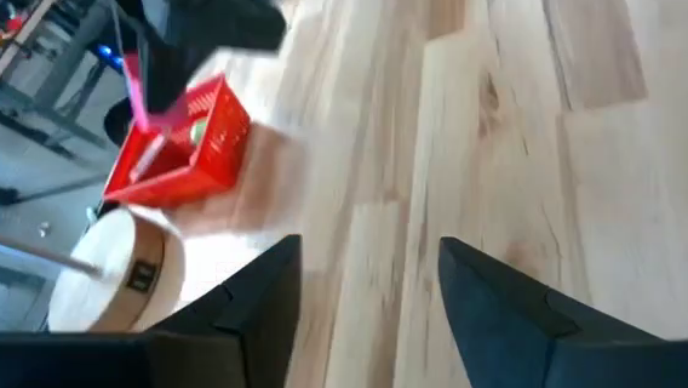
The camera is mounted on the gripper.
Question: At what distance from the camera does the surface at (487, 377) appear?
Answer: around 8 cm

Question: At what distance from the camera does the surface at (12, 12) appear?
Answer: around 272 cm

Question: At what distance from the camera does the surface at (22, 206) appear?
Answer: around 363 cm

